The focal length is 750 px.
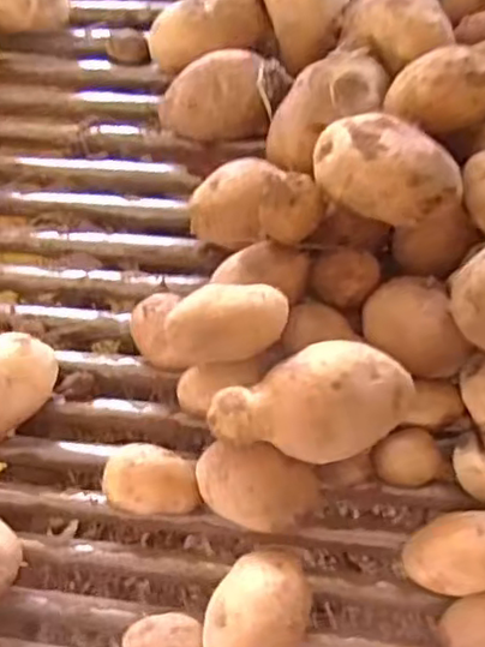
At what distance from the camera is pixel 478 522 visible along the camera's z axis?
0.391 meters

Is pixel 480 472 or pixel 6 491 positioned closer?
pixel 480 472

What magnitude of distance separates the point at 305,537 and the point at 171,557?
8.0 cm

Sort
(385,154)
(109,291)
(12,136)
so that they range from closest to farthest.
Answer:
(385,154)
(109,291)
(12,136)

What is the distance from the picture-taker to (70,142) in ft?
1.859

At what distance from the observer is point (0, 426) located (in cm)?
43.3

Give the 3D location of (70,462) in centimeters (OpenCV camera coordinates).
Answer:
(-10.7, 8.7, 45.6)

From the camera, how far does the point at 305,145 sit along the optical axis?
48.6 centimetres

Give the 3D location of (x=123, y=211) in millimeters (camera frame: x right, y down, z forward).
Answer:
(-84, -77, 532)

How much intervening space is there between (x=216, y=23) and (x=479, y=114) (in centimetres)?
20.1

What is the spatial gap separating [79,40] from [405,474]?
0.417 meters

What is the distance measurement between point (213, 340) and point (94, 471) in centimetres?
11.5

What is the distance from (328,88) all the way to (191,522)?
0.281 metres

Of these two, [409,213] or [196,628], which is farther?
[409,213]

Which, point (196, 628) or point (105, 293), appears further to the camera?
point (105, 293)

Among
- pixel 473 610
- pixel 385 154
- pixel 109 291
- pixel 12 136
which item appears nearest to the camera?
pixel 473 610

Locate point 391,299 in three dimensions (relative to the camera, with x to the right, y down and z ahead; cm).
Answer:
(8.4, -1.3, 44.0)

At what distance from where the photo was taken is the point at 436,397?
0.440m

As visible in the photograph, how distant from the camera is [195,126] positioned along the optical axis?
52.8 centimetres

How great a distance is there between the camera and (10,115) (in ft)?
1.901

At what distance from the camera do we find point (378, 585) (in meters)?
0.421

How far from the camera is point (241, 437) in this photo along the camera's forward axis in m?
0.400

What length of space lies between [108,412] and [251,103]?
0.741ft
